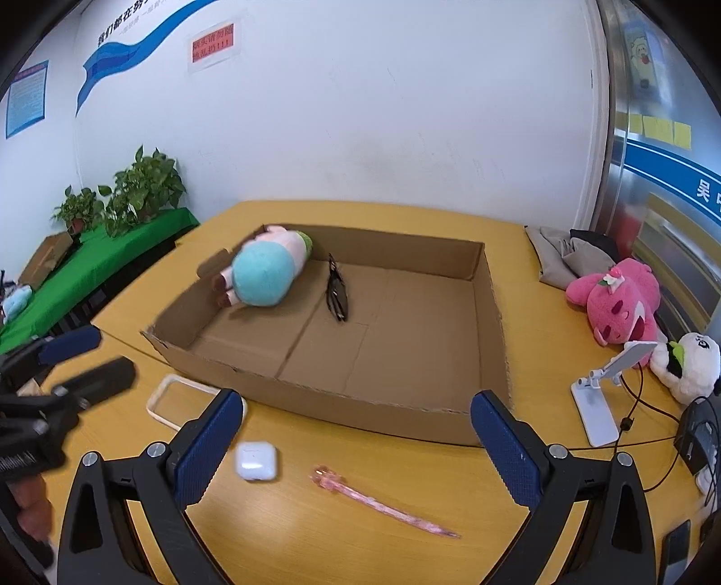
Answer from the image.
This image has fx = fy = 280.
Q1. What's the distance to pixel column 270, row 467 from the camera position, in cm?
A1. 23.7

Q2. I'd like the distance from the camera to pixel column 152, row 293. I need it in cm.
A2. 51.2

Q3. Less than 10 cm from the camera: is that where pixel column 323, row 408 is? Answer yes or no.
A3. No.

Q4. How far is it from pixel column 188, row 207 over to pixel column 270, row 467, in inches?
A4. 52.2

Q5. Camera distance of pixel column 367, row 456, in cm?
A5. 26.4

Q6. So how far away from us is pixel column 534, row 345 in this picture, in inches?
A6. 14.8

